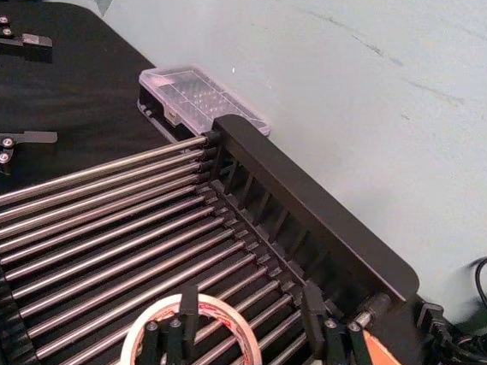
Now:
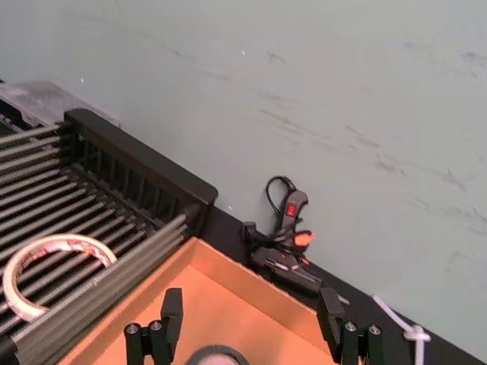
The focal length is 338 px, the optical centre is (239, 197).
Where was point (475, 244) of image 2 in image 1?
out of view
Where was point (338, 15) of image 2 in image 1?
out of view
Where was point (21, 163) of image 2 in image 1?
[157, 181]
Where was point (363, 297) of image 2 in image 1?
out of view
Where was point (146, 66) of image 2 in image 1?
[325, 63]
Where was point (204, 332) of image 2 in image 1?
out of view
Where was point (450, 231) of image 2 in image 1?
out of view
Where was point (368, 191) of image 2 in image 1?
out of view
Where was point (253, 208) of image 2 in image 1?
[441, 282]
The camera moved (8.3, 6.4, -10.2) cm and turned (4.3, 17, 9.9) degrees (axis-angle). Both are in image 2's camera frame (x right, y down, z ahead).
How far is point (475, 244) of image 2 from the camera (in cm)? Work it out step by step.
In image 1: out of view, so can't triangulate
Depth by eye ≈ 34.7 cm
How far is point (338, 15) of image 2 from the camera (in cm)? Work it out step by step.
In image 1: out of view, so can't triangulate
Depth by eye ≈ 31.6 cm
